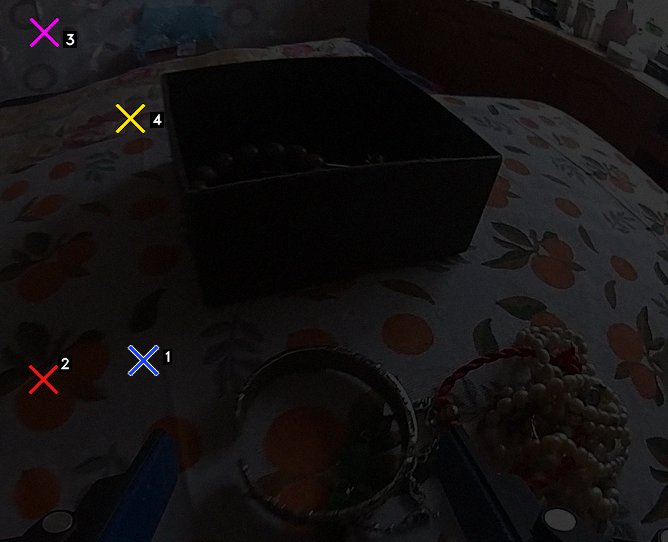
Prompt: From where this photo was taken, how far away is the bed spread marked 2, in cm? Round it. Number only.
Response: 14

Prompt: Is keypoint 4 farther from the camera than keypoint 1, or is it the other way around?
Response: keypoint 4

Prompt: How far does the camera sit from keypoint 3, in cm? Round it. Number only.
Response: 131

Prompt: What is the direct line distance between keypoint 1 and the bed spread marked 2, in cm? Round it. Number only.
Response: 4

